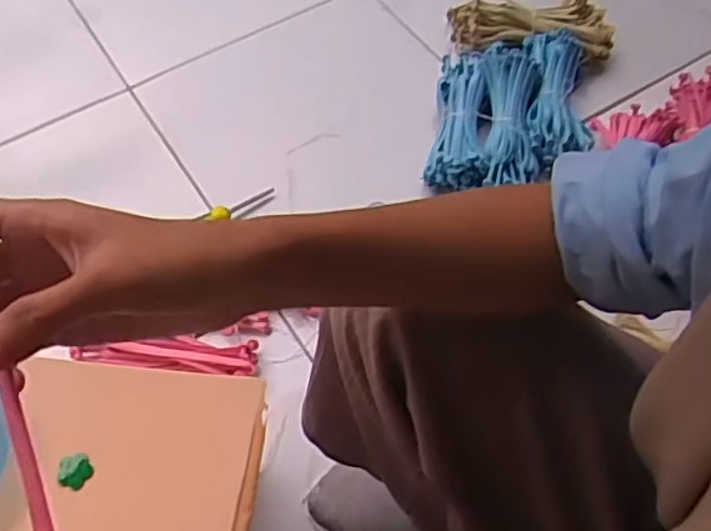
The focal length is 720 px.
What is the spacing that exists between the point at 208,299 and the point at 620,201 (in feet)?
0.657

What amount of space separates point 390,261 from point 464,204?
0.065 meters

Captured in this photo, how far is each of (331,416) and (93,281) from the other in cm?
34.9

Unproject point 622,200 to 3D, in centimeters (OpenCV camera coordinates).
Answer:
(12.8, -3.1, 34.7)

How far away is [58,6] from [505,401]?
92.7 centimetres

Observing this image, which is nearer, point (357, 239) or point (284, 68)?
point (357, 239)

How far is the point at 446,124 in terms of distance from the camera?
0.898 meters

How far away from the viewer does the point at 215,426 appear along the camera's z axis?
1.631 feet

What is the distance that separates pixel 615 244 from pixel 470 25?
0.698 metres

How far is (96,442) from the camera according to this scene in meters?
0.494

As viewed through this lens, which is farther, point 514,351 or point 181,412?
point 181,412

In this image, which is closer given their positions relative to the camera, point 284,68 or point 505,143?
point 505,143

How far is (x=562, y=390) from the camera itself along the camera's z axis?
442 mm

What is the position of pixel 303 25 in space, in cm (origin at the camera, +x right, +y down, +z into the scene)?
(-7.7, -35.2, 106.3)

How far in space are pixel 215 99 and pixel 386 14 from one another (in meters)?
0.288

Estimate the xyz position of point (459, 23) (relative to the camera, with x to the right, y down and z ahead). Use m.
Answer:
(0.142, -0.332, 0.993)

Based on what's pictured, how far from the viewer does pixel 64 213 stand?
27.0 centimetres

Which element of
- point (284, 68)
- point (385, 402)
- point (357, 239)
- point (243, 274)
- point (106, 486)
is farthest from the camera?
point (284, 68)

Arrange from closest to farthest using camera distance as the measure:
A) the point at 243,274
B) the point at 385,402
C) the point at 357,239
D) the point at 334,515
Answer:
the point at 243,274, the point at 357,239, the point at 385,402, the point at 334,515

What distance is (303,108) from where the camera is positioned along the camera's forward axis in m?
1.138

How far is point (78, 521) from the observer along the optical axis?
47.2cm

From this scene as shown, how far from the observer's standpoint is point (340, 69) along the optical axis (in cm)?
112.5

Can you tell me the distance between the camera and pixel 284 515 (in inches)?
28.24
